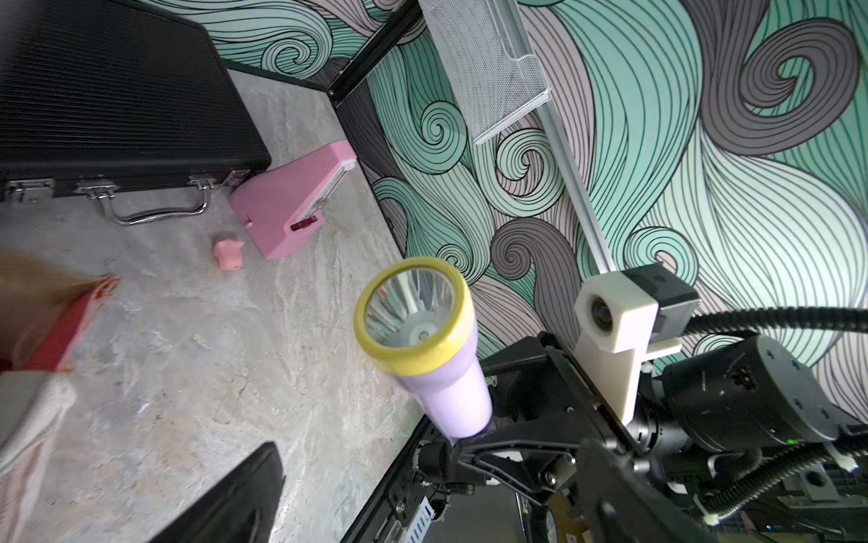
How far is the fingertip position from the pink metronome at (290, 207)? (Unit: centimetres) Tell me briefly.
Answer: The fingertips are 41.0 cm from the pink metronome at (290, 207).
